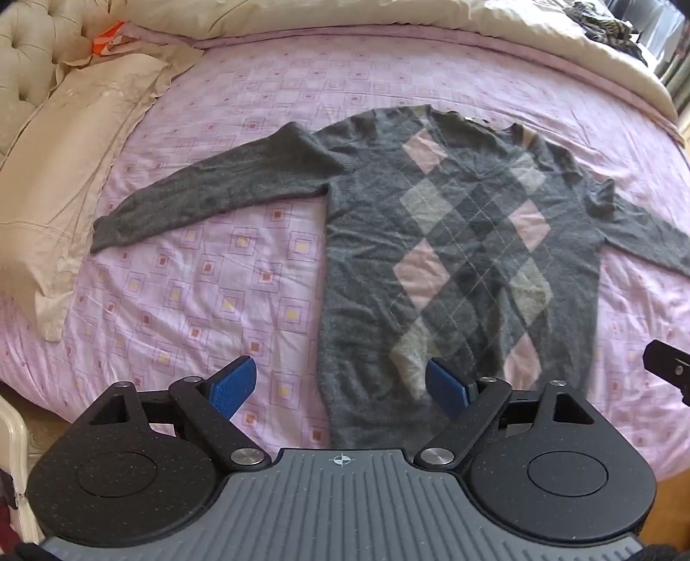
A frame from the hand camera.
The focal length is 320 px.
More than 0.2 m between the camera and point x=501, y=208? Return a boolean.
Answer: True
Along the viewing direction, how far away is point x=300, y=121 in meters? Leave out the unit.
Answer: 0.468
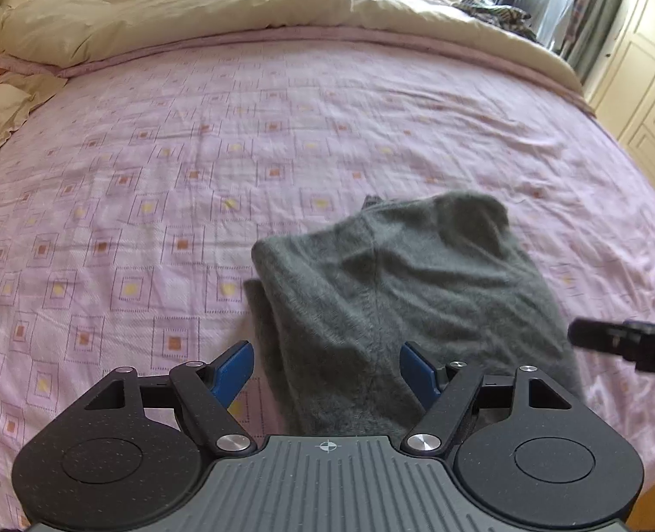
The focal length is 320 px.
More than 1.2 m between the camera and point x=514, y=64? Return a boolean.
Answer: False
Along the viewing direction, how far away is point x=195, y=349 in meters? Leave out the unit.
Answer: 0.206
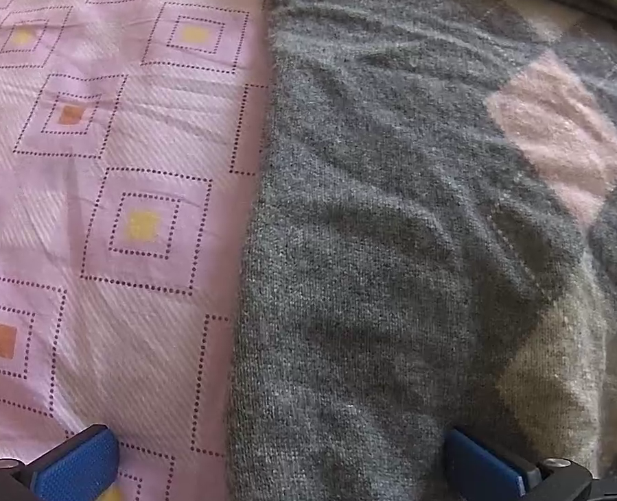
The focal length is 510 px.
More than 0.2 m between the camera and point x=105, y=406? Return a boolean.
Answer: False
Along the viewing direction, how far away is point x=84, y=300 in meters? Leave out the unit.
Answer: 0.138
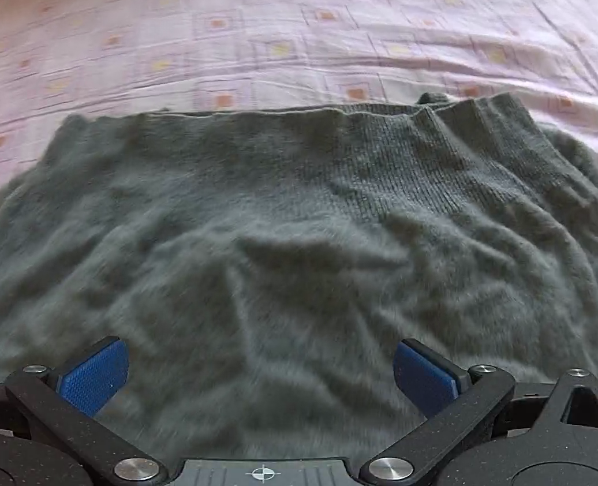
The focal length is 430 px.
More than 0.23 m between the camera and point x=231, y=393? Return a boolean.
Answer: False
Along the viewing direction, how far away is point x=150, y=398 in meters? Leave out the unit.
Answer: 0.173
